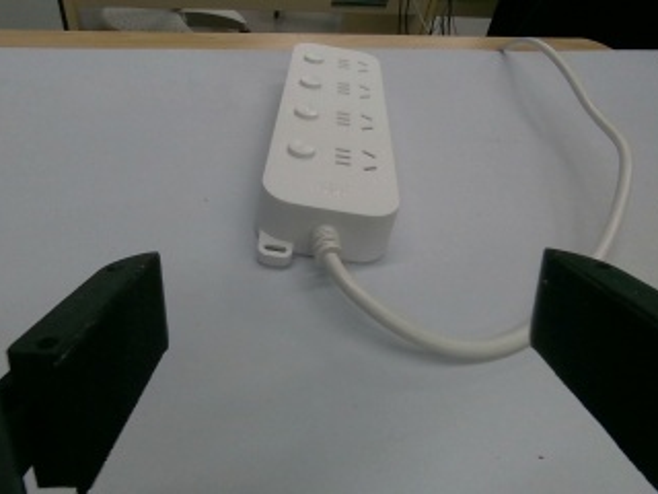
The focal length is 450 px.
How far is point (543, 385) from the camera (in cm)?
18.8
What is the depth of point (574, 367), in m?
0.09
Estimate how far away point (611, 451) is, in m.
0.17
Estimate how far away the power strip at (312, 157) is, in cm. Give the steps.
Real size ~ 6.5 cm
Endpoints: (269, 150), (393, 171)
Size in the image = sqrt((393 - 269)**2 + (171 - 150)**2) = 126 px
Distance = focal length * real size / size in the image = 450 * 6.5 / 126 = 23.2 cm
